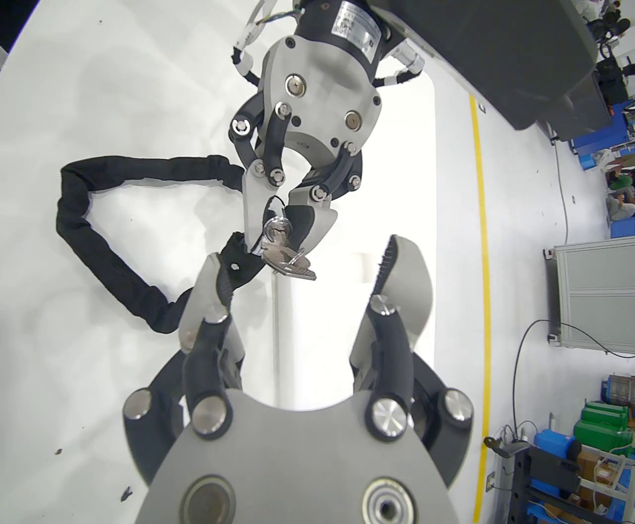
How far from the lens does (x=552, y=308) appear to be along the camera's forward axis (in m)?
2.21

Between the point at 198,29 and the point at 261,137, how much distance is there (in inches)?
11.17

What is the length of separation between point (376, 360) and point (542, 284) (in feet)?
10.07

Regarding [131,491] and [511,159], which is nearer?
[131,491]

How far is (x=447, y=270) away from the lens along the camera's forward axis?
1399mm

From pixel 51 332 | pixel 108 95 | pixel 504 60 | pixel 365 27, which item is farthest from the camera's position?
pixel 108 95

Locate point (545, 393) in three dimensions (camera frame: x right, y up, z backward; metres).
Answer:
(2.264, -1.316, -2.001)

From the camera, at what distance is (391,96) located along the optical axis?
0.41 m

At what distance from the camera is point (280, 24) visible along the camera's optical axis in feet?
1.08

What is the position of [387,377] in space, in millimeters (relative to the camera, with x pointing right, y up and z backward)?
(22, -34, -64)

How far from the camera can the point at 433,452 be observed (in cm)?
5.7

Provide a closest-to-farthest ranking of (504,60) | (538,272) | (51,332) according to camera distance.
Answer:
(504,60) < (51,332) < (538,272)

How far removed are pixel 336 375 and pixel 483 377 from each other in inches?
70.97

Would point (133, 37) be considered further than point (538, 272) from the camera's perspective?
No

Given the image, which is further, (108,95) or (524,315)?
(524,315)

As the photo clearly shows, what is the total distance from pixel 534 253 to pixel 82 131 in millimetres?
3031

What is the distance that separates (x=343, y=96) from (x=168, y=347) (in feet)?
0.88

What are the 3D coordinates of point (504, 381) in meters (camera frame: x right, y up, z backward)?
(1.469, -0.944, -1.630)

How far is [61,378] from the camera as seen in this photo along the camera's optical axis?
0.649 ft

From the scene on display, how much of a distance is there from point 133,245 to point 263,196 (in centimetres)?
17.3

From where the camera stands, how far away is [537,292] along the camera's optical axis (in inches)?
80.31

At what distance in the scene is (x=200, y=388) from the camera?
0.06m

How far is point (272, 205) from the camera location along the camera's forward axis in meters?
0.15
